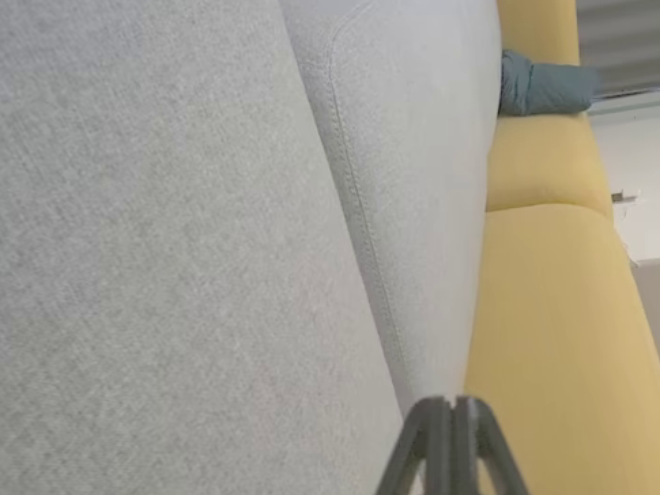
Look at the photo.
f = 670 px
- Is the point at (470, 136) more than 100 in from where the picture was taken? (yes/no)
- No.
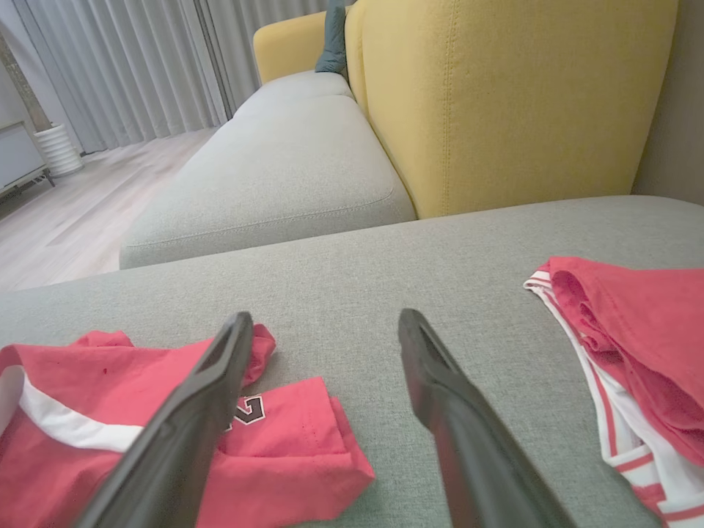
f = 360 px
- Is the point at (160, 335) more than 7 in from where the picture was taken? (yes/no)
- Yes.
